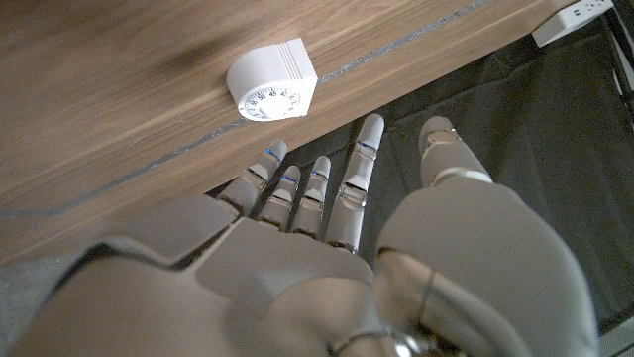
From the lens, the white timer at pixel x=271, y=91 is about 22.7 centimeters away.
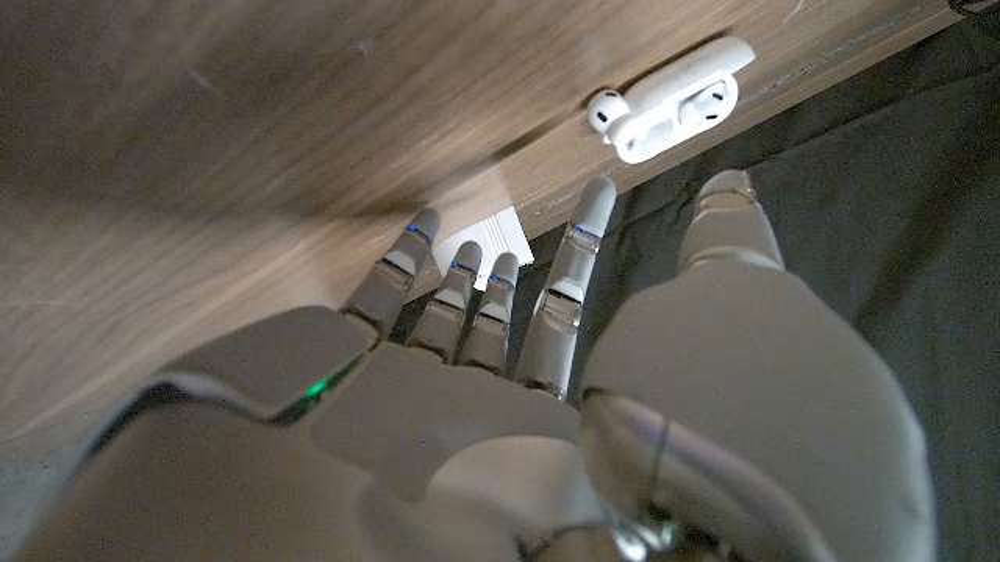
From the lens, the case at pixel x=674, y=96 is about 15.4 centimeters away.
